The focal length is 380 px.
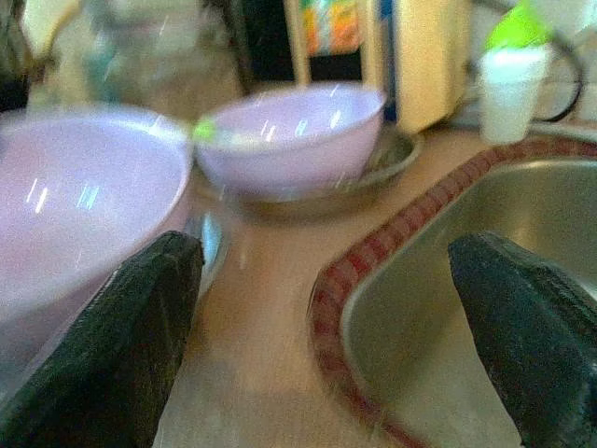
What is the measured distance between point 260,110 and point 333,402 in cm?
25.2

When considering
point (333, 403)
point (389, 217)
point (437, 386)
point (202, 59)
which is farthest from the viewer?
point (202, 59)

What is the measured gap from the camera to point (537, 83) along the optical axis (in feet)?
1.032

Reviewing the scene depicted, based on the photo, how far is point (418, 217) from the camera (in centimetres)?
25.4

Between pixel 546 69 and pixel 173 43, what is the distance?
32.4 centimetres

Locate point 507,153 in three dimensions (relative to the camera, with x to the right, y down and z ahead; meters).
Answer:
(0.188, -0.059, 0.338)

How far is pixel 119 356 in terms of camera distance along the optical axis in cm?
5.7

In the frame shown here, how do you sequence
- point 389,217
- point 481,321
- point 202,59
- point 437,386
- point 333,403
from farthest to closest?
point 202,59, point 437,386, point 389,217, point 333,403, point 481,321

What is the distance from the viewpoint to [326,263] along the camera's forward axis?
21.1cm

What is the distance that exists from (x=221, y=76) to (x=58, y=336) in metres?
0.363

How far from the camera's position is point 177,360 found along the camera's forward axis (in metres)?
0.080

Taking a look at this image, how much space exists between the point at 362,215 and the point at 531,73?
200 millimetres

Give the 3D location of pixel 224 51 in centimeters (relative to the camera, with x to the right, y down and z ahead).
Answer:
(-7.5, -16.7, 37.6)

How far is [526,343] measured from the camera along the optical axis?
6.8cm

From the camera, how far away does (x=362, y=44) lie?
0.340m

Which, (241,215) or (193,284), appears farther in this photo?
(241,215)

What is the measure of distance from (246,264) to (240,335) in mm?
57

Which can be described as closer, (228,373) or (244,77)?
(228,373)

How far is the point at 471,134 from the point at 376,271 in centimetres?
24.1

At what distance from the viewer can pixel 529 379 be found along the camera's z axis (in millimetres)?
68

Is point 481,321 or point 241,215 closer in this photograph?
point 481,321

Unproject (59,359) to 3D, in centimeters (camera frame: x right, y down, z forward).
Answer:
(-3.5, 2.1, 5.5)

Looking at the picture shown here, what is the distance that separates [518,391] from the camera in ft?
0.235
